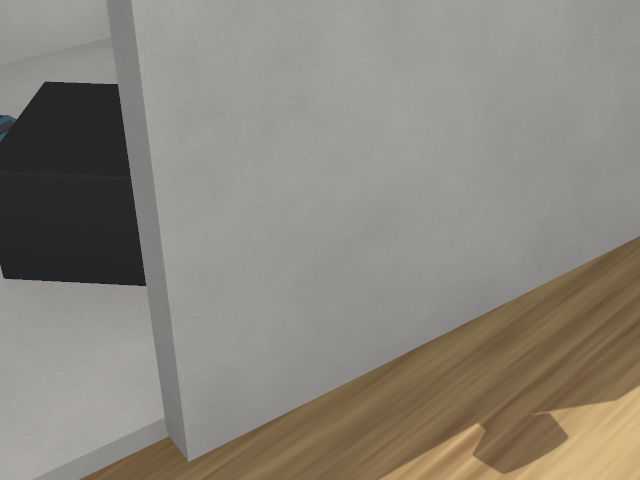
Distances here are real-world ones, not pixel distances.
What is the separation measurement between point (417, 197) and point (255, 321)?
0.201ft

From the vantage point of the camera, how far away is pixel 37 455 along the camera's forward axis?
0.268 meters

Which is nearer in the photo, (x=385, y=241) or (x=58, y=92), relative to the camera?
(x=385, y=241)

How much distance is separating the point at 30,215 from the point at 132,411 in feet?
0.269

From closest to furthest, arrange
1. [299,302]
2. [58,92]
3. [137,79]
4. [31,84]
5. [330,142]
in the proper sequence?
[137,79] → [330,142] → [299,302] → [58,92] → [31,84]

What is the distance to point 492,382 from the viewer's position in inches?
11.99

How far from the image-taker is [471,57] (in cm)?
25.9

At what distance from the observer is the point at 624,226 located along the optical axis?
357 mm

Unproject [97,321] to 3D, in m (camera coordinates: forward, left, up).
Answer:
(0.317, 0.077, -0.028)

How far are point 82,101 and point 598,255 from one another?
0.678 feet

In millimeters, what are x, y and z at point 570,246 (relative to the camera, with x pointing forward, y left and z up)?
(340, -93, -2)

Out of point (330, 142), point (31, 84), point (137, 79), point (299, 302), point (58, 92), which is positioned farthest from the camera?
point (31, 84)

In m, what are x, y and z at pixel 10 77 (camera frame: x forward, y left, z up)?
(0.473, 0.159, 0.083)

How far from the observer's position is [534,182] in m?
0.307

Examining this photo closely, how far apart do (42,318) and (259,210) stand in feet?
0.383

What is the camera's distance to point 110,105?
1.139 feet

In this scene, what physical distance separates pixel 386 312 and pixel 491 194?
5.1cm

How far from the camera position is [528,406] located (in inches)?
11.65

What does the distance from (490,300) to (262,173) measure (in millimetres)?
125

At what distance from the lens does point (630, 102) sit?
317mm

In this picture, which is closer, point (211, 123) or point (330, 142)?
point (211, 123)

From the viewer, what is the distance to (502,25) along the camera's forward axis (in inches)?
10.25
